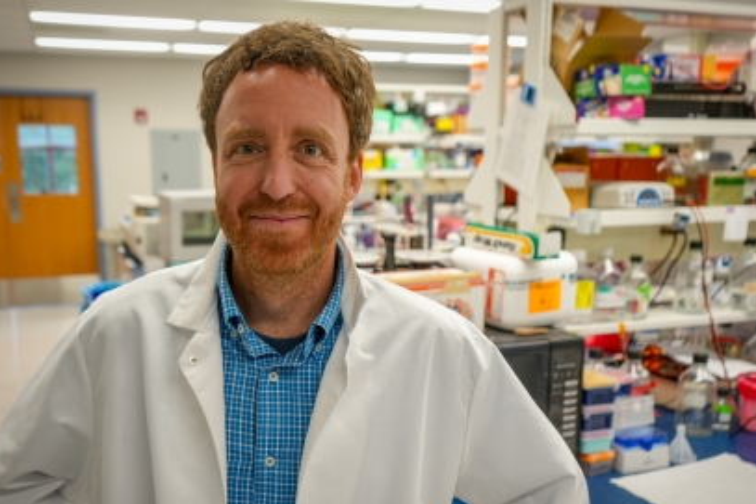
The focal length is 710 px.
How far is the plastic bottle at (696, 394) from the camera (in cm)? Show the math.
Endpoints: (698, 352), (694, 436)
True span ≈ 28.6 cm
Span in pixels = √((698 − 694)² + (436 − 352)²) = 84 px
Distance = focal length × true span ÷ span in pixels = 710 × 28.6 ÷ 84 = 241.7 cm
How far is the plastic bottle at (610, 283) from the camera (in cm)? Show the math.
Endpoints: (608, 247), (608, 320)
True span ≈ 23.8 cm
Span in pixels = 320 − 247 = 73 px
Distance = focal length × true span ÷ span in pixels = 710 × 23.8 ÷ 73 = 231.5 cm
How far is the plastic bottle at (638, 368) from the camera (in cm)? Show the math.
Endpoints: (630, 346), (643, 394)
True span ≈ 16.0 cm
Span in pixels = √((643 − 630)² + (394 − 346)²) = 50 px
Distance = focal length × true span ÷ span in pixels = 710 × 16.0 ÷ 50 = 227.2 cm
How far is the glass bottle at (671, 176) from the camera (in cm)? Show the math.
Endpoints: (666, 149), (684, 199)
True span ≈ 19.0 cm
Span in pixels = √((684 − 666)² + (199 − 149)²) = 53 px
Distance = focal length × true span ÷ span in pixels = 710 × 19.0 ÷ 53 = 254.5 cm
